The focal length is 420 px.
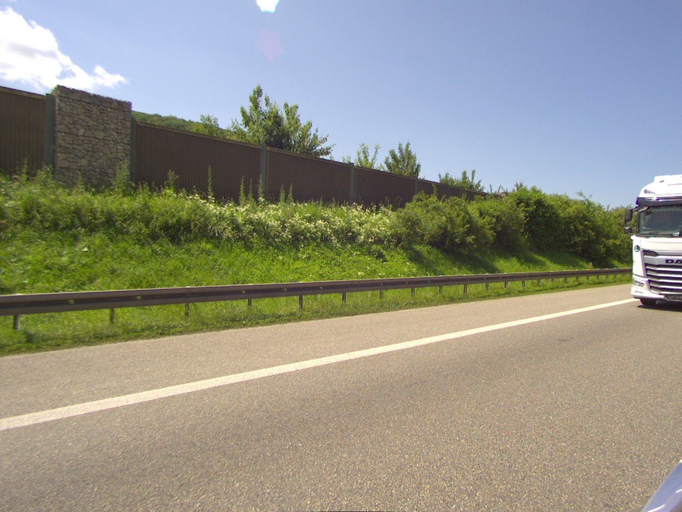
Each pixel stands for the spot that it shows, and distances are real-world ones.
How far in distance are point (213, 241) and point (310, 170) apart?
718 cm

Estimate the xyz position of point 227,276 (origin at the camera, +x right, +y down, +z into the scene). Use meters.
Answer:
(-3.18, 0.55, 12.05)

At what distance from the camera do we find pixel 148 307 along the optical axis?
798cm

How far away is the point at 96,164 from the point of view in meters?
13.4

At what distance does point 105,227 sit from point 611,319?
1277cm

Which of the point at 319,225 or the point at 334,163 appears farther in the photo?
the point at 334,163

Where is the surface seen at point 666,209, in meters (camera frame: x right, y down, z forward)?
(9.95, -1.36, 12.64)

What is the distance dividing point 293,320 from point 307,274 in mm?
4739

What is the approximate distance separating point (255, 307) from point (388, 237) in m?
9.82

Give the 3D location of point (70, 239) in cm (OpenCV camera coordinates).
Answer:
(-679, -41, 1085)

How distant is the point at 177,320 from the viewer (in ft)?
26.7

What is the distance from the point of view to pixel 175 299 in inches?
313

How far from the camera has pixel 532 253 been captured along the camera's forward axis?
24.9 meters

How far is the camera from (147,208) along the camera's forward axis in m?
12.5

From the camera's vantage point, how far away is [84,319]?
7.49 m

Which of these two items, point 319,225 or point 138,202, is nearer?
point 138,202

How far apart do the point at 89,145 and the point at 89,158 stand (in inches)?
15.2

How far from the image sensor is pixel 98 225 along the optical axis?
1163cm

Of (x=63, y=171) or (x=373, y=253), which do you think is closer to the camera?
(x=63, y=171)

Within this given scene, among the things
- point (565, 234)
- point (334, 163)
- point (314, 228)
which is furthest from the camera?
point (565, 234)

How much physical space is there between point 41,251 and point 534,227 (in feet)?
82.5

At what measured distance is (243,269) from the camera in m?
12.5

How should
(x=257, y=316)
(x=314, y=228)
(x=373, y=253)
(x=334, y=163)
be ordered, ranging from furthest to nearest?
(x=334, y=163)
(x=373, y=253)
(x=314, y=228)
(x=257, y=316)
